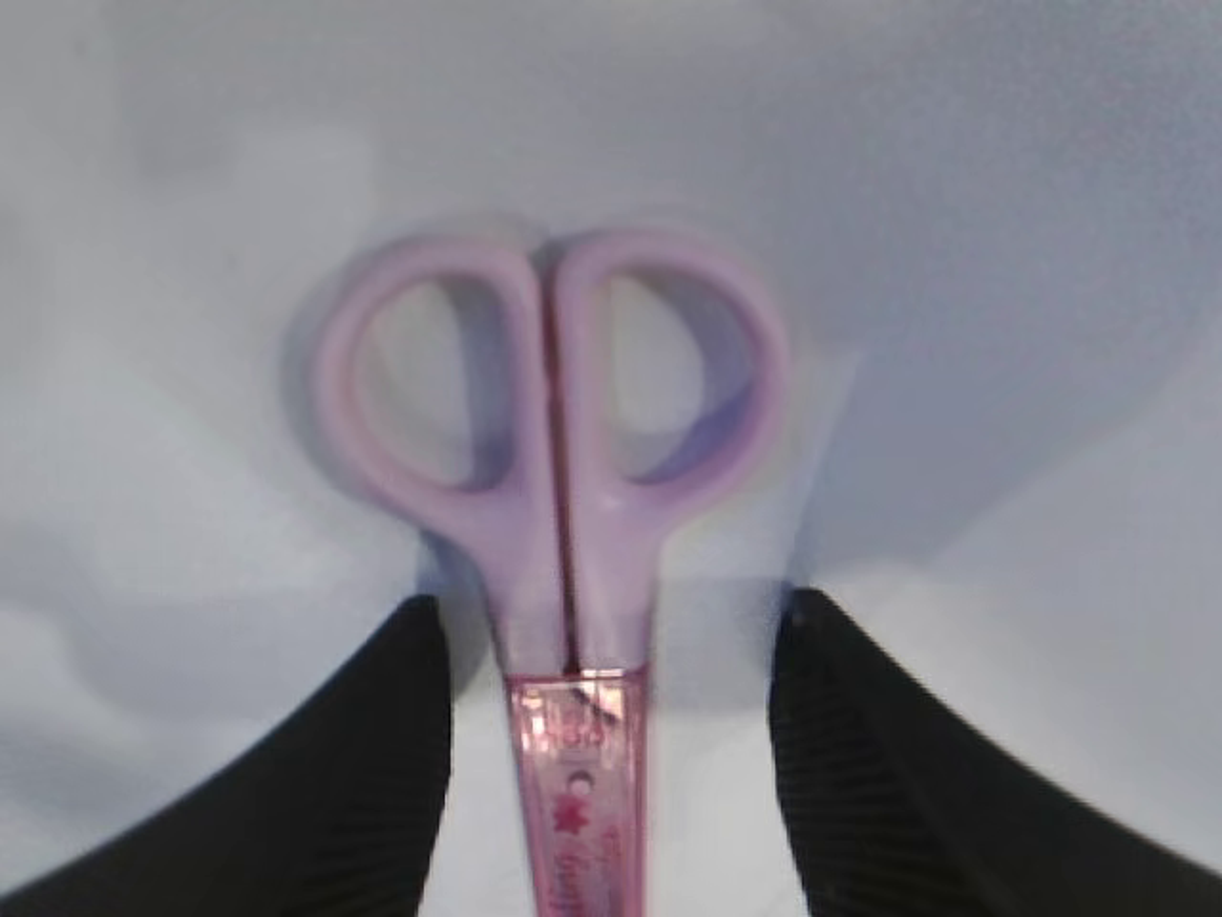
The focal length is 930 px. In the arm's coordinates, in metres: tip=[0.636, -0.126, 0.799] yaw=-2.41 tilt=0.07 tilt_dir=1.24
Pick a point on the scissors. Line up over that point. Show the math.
Scissors: at (568, 488)
Where the gripper would land: (606, 619)
Offset right in the image ≈ -0.005 m
Offset up in the image ≈ 0.022 m
Image right, in the arm's axes = (cos(yaw), sin(yaw)) = (cos(-2.41), sin(-2.41)) = (-0.744, -0.668)
Image up, in the arm's axes = (-sin(yaw), cos(yaw)) = (0.668, -0.744)
Move = offset right × image right + offset up × image up = -0.005 × (-0.744, -0.668) + 0.022 × (0.668, -0.744) = (0.018, -0.013) m
Goal = tip + move = (0.636, -0.126) + (0.018, -0.013) = (0.654, -0.139) m
Length of the move = √(0.018² + (-0.013)²) = 0.022 m
Lined up to begin with (within 0.02 m)? 0.022 ≥ 0.02, so no
